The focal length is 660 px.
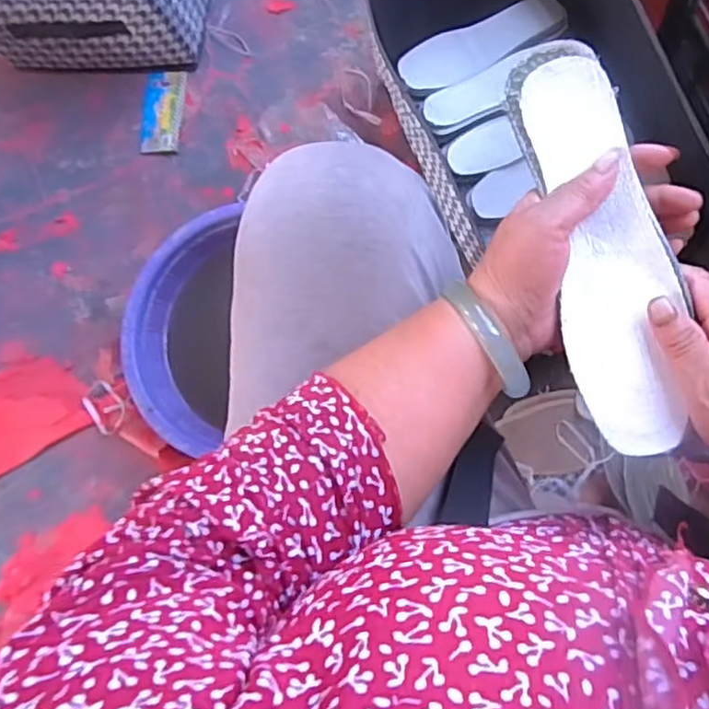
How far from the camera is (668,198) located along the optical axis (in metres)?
0.343

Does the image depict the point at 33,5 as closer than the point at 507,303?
No

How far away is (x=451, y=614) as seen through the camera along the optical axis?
23.6cm

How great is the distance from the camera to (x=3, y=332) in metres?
0.967

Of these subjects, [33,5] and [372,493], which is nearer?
[372,493]

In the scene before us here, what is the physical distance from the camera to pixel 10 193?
3.210 feet

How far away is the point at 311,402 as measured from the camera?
34.8cm

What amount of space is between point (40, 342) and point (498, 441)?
71.8 cm

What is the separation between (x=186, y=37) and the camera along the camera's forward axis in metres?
0.888

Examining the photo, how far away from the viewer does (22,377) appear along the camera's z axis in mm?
932

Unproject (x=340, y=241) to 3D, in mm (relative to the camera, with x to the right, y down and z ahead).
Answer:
(-6, -65, 371)

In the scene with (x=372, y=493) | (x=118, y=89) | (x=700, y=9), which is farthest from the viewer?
(x=118, y=89)

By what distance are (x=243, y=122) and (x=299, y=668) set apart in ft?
2.652

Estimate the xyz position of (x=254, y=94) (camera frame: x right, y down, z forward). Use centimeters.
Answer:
(-13.5, -36.8, 91.7)

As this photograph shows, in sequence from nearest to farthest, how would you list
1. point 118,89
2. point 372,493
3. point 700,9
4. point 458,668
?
point 458,668
point 372,493
point 700,9
point 118,89

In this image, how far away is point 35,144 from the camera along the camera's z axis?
98.3 cm

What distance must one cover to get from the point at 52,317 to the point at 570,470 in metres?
0.699

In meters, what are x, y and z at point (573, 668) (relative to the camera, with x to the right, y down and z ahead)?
(0.073, 0.101, 0.219)

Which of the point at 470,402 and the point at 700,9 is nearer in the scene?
the point at 470,402

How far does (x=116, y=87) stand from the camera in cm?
95.7

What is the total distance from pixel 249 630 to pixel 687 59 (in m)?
0.782

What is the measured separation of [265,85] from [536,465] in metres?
0.630

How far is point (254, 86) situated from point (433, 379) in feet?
2.358
